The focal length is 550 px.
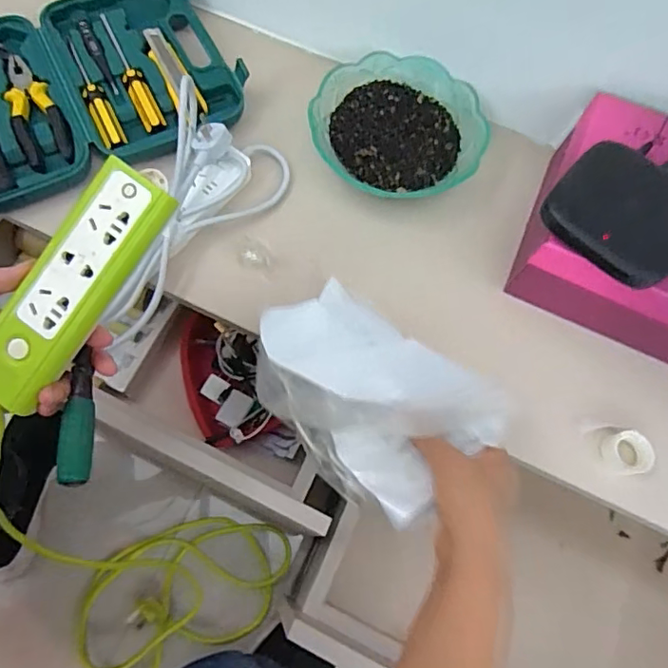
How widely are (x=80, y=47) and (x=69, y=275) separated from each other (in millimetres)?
408

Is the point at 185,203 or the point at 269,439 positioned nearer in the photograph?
the point at 185,203

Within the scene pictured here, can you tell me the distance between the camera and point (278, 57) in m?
0.652

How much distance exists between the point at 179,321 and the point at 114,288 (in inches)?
16.60

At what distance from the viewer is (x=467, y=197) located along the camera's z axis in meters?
0.592

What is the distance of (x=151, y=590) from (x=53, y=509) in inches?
7.66

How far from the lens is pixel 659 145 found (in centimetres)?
51.7

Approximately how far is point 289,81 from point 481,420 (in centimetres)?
43.3

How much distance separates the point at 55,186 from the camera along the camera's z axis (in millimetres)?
533

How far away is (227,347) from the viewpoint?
0.749 metres

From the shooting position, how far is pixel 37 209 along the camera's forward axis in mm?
541

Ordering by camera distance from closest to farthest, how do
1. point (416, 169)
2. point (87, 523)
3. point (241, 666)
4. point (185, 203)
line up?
point (241, 666), point (185, 203), point (416, 169), point (87, 523)

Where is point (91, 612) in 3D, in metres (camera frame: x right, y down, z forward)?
(-0.325, 0.372, 0.732)

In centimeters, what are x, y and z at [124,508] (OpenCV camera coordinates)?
(-31.5, 26.1, 81.5)

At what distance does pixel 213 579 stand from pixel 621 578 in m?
0.532

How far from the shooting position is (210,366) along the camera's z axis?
0.758 m

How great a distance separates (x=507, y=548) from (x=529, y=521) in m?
0.051

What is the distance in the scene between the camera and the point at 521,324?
56.5cm

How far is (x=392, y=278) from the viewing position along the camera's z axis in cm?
55.7

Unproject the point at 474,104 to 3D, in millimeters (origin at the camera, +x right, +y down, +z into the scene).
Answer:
(150, -248, 597)

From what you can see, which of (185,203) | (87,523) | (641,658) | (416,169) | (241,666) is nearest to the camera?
(241,666)

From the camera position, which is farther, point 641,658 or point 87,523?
point 87,523

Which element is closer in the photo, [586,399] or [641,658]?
[586,399]
